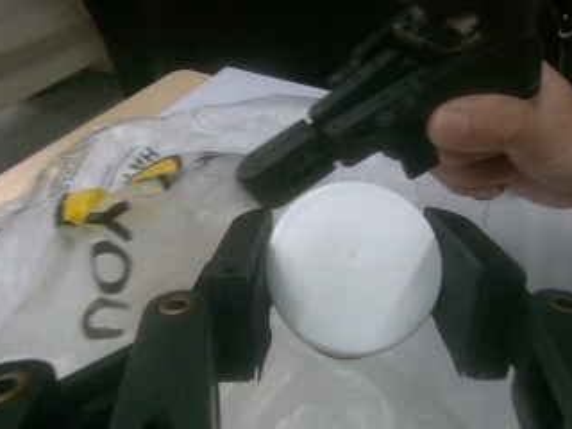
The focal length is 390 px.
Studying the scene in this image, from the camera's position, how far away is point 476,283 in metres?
0.064

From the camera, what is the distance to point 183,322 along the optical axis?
6.2 cm

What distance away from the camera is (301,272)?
79mm

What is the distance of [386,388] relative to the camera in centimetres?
25.0

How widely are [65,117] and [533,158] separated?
2020mm

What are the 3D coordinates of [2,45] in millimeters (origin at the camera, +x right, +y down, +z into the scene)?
(-966, -578, 1385)

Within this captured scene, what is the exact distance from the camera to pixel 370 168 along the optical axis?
1.306 ft

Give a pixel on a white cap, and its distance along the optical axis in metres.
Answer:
[353, 269], 0.078 metres

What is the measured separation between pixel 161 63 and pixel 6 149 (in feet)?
2.437

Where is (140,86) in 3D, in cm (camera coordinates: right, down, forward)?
(-60.1, -53.0, 164.5)

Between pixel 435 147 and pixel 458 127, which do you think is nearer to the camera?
pixel 458 127

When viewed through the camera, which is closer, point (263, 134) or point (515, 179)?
point (515, 179)

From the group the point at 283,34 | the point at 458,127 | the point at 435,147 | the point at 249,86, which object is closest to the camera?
the point at 458,127

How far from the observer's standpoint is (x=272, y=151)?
0.174 meters

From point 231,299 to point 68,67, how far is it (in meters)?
1.872

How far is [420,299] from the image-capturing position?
75 mm

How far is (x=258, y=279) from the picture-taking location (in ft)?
0.246

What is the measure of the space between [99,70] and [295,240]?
91.14 inches
